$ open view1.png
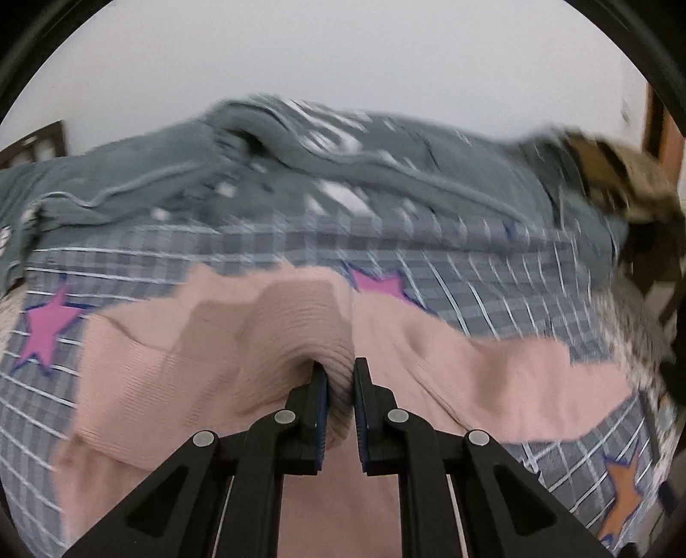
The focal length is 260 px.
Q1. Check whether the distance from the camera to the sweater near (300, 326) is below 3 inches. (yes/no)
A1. No

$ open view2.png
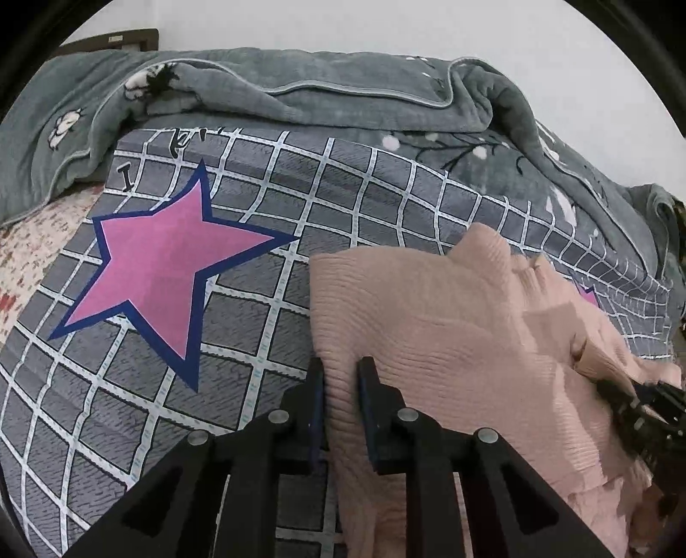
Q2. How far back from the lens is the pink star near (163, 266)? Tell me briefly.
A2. Close to 5.6 inches.

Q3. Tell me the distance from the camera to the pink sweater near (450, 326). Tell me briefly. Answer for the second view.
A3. Estimated at 5.8 inches.

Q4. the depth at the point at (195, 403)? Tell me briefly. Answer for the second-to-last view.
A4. Looks like 6.9 inches.

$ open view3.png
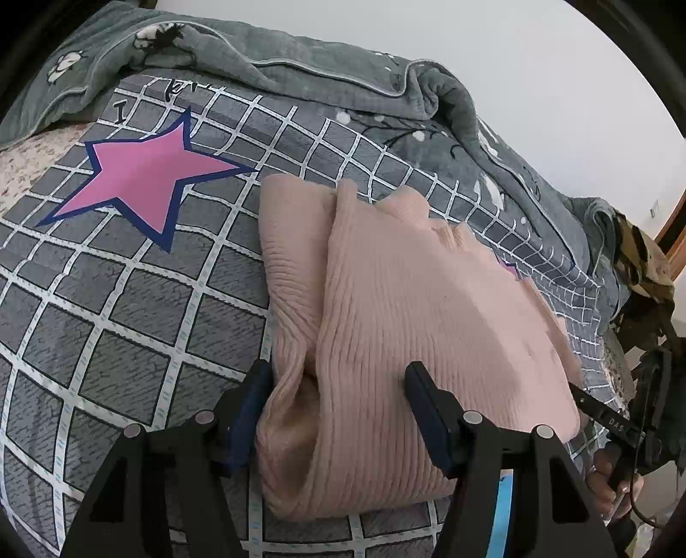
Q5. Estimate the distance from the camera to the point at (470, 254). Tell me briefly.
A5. Around 11.0 inches.

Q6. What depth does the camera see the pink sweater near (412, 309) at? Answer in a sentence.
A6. It's 6.0 inches away.

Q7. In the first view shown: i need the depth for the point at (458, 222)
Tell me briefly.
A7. Approximately 13.3 inches.

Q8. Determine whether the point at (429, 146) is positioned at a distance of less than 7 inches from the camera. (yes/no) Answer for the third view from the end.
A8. No

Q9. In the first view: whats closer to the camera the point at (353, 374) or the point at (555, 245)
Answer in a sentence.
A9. The point at (353, 374) is the nearer one.

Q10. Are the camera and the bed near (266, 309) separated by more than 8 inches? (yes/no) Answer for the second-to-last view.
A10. No

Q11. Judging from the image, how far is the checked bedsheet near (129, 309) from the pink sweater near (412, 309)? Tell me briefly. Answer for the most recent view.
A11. Best guess: 6.0 inches.

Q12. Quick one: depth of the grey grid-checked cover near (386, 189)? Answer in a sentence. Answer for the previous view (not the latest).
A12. Its depth is about 9.1 inches.

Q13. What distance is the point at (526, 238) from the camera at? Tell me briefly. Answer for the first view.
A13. Somewhere near 13.4 inches.

